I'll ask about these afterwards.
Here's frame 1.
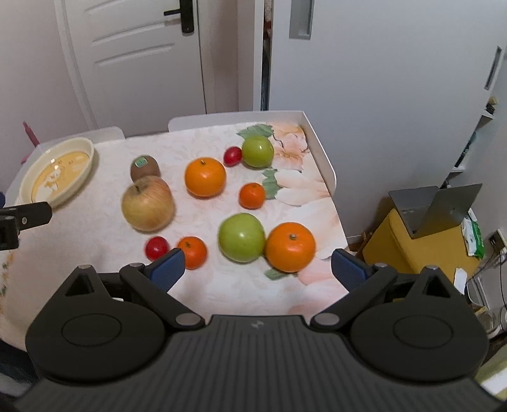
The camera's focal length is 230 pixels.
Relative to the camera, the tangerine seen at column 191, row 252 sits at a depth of 10.1 in.
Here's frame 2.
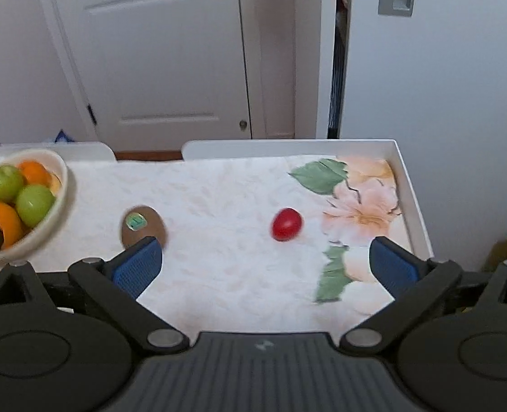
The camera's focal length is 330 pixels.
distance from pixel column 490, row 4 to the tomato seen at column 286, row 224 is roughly 15.4 in
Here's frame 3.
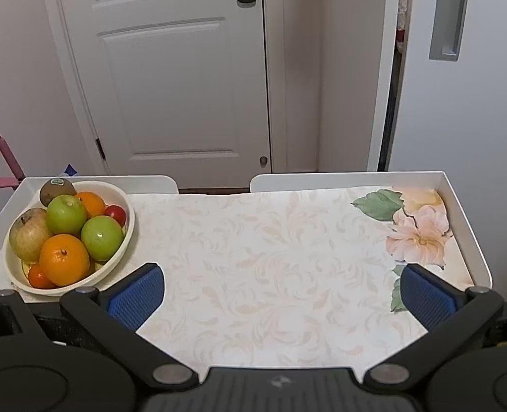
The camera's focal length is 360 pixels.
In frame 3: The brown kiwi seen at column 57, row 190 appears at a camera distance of 17.8 in.
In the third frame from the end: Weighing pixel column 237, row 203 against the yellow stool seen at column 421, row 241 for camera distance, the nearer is pixel column 237, row 203.
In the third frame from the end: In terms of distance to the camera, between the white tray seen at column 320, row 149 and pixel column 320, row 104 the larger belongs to pixel column 320, row 104.
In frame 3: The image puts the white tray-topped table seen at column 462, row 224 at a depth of 16.0 in.
